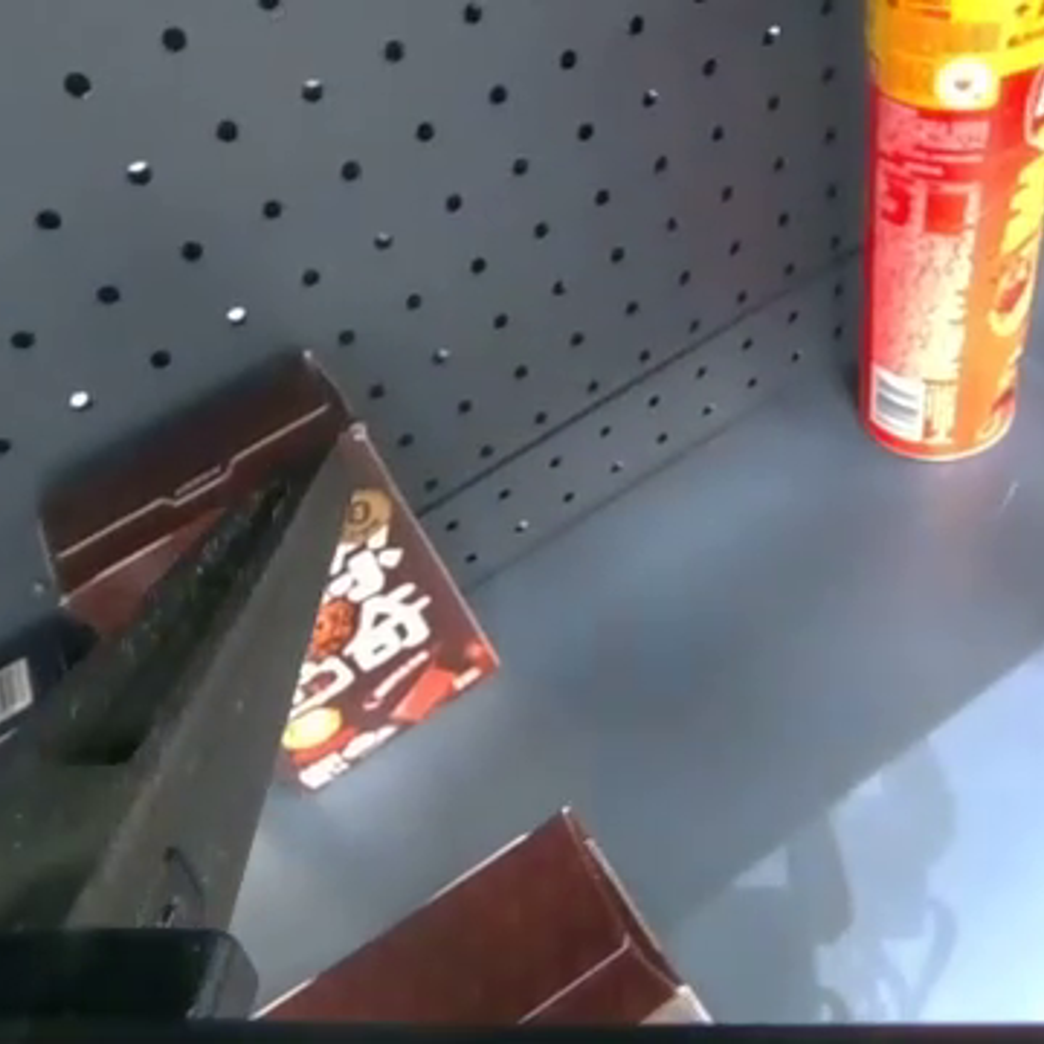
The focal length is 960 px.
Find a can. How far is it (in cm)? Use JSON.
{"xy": [970, 56], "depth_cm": 27.2}
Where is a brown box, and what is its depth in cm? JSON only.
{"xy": [526, 946], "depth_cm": 16.8}
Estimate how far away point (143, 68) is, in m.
0.231
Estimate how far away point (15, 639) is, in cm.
30.6
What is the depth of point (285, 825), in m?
0.357
